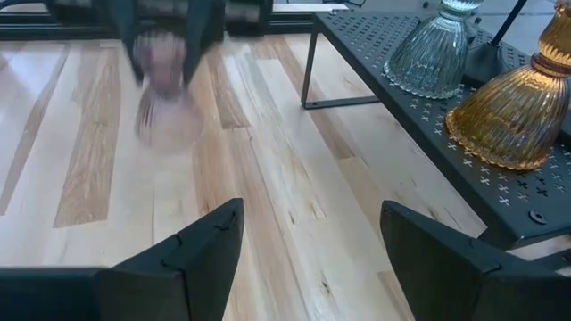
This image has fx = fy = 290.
To line the gripper up with the tall black holder at pixel (486, 65), it should move 17.6 centimeters to the right and 4.6 centimeters up.
The approach depth from the fingertips to the tall black holder at pixel (486, 65) is about 18.9 centimeters.
